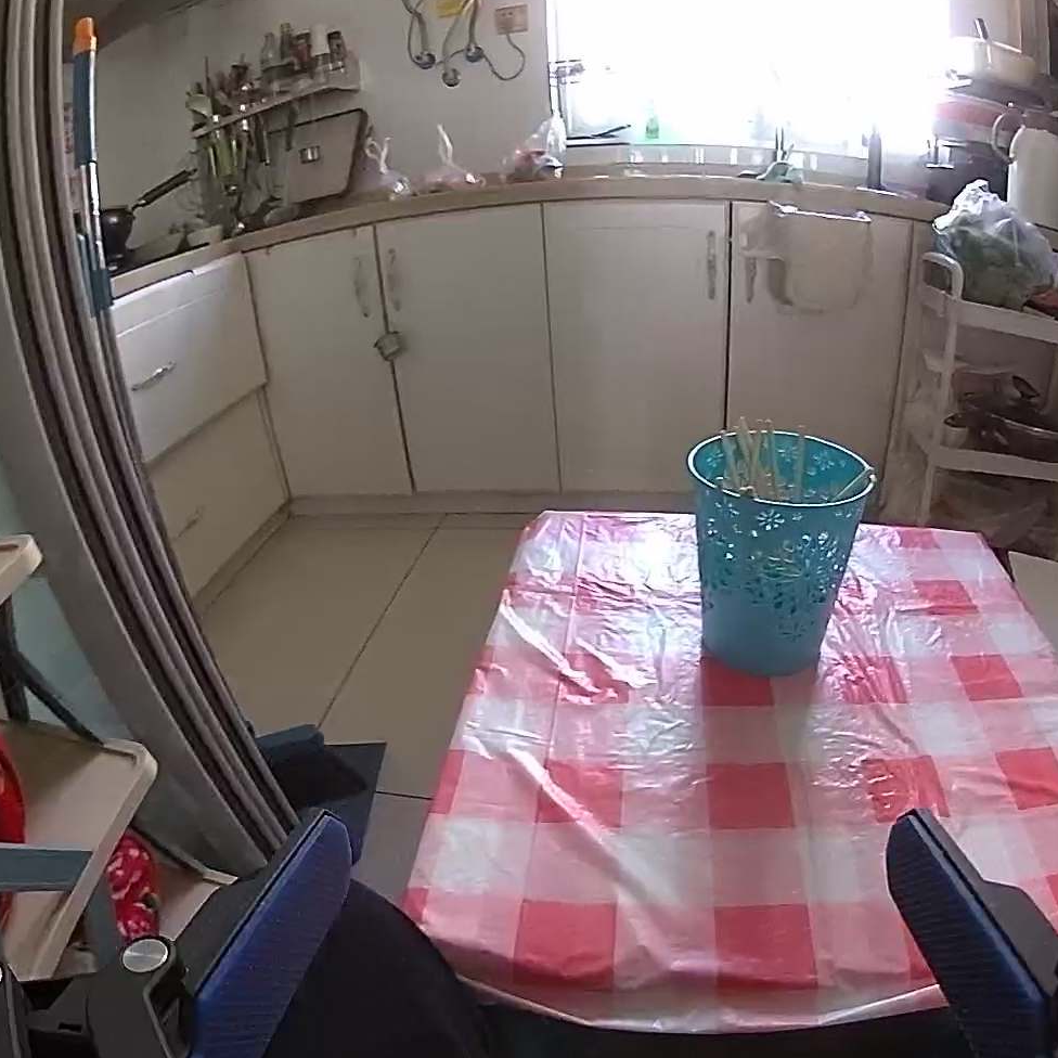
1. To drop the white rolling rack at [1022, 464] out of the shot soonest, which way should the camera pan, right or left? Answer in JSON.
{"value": "left"}
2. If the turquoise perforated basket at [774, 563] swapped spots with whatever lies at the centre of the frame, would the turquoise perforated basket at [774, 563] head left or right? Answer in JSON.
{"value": "left"}
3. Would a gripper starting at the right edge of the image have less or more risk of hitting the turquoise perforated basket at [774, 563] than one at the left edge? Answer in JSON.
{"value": "more"}
